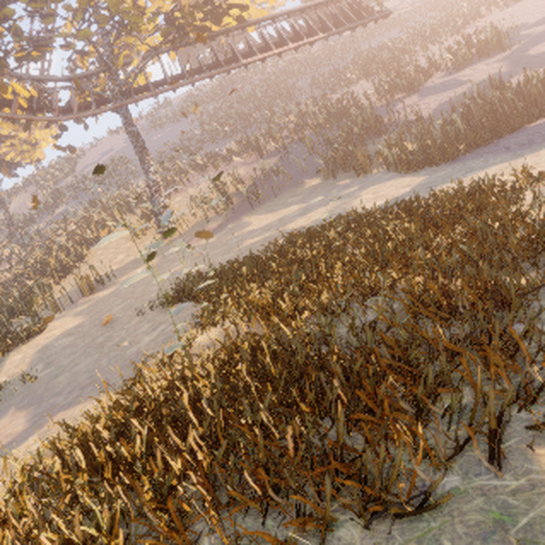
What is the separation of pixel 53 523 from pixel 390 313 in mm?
3993

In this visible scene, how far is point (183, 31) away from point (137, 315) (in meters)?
16.7

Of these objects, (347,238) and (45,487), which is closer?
(45,487)

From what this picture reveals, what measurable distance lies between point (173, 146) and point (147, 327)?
41.4 metres

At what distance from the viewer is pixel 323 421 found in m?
5.02

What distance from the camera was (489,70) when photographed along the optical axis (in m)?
25.0

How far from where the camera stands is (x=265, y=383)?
19.1 ft

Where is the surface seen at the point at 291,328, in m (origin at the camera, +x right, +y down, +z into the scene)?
(0.23, 0.74, 7.57)

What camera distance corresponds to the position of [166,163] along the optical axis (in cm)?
4032

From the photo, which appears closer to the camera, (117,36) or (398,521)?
(398,521)

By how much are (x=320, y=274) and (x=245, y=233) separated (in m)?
9.98

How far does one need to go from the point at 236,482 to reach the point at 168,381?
9.74 feet

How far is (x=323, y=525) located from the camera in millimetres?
3414

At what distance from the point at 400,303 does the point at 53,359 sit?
926 centimetres

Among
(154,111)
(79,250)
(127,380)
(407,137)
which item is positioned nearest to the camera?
(127,380)

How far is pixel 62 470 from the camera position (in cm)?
583

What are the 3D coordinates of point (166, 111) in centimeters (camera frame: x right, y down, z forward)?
(-1360, -2057, 6749)

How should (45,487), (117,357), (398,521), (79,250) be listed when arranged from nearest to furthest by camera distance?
(398,521), (45,487), (117,357), (79,250)

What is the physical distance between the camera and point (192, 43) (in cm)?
2524

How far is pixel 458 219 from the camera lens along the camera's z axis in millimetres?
9442

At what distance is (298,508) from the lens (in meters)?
3.98

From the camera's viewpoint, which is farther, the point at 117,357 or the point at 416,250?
the point at 117,357

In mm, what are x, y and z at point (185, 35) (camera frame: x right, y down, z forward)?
(-3695, -10004, 22141)
